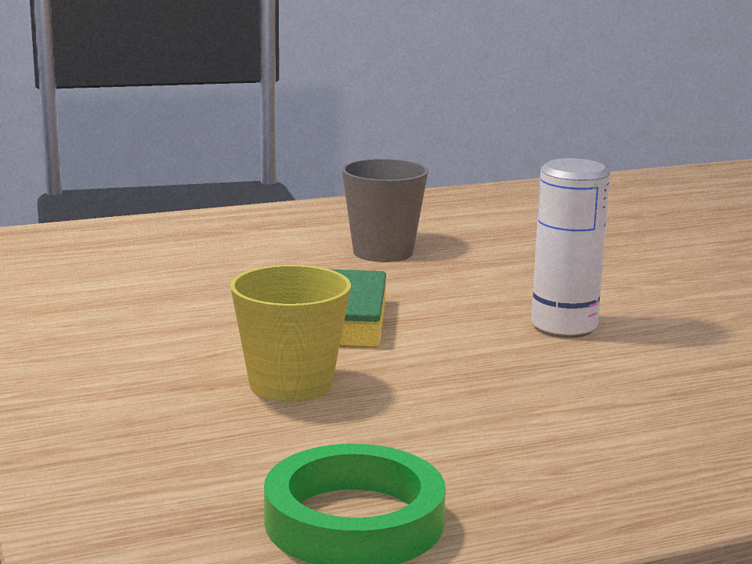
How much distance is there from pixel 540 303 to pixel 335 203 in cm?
39.9

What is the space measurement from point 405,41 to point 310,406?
254.6cm

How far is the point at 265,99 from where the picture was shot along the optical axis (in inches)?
92.72

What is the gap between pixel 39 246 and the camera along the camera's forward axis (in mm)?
1238

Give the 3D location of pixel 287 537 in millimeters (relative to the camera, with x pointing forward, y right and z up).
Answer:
(733, -49, -141)

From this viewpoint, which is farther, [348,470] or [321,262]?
[321,262]

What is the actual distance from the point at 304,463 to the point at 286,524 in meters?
0.062

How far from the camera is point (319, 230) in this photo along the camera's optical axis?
1301 mm

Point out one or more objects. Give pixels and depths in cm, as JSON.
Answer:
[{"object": "can", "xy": [569, 247], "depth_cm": 101.9}]

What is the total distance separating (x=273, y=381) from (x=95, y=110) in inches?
95.90

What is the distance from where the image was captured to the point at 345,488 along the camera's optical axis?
2.647 feet

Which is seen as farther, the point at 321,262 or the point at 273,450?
the point at 321,262

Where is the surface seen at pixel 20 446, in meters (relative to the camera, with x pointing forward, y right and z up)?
(0.854, -0.228, -0.105)

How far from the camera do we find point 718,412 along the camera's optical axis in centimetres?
92.3

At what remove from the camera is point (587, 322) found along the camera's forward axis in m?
1.044

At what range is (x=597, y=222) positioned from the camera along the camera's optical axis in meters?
1.018

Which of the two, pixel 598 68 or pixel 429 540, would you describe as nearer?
pixel 429 540

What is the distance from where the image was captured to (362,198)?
1.191 metres
